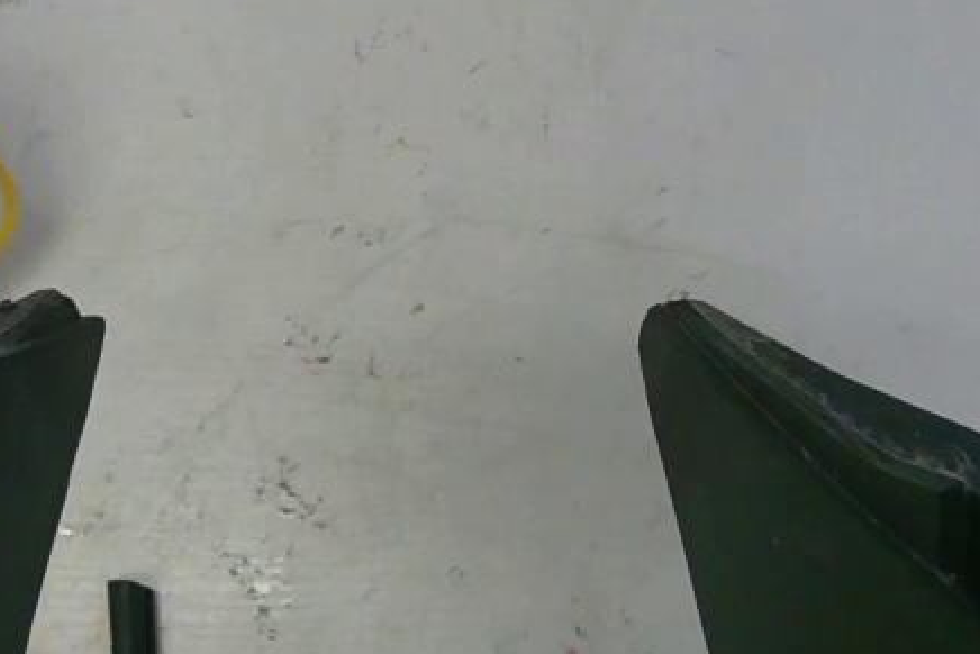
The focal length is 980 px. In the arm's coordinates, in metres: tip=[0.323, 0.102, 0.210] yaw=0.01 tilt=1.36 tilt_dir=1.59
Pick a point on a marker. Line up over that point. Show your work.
Marker: pixel (129, 598)
Where the gripper would land: (406, 536)
Gap right in the image ≈ -0.092 m
Gap up in the image ≈ -0.021 m
Image right, in the arm's axes = (cos(yaw), sin(yaw)) = (cos(0.01), sin(0.01)) = (1.000, 0.010)
Image up, in the arm's axes = (-sin(yaw), cos(yaw)) = (-0.010, 1.000)
Move = gap right × image right + gap up × image up = -0.092 × (1.000, 0.010) + (-0.021) × (-0.010, 1.000) = (-0.092, -0.022) m
Goal = tip + move = (0.323, 0.102) + (-0.092, -0.022) = (0.231, 0.080) m
Distance to move = √((-0.092)² + (-0.022)²) = 0.095 m
Lined up to begin with (within 0.02 m)? 0.095 ≥ 0.02, so no
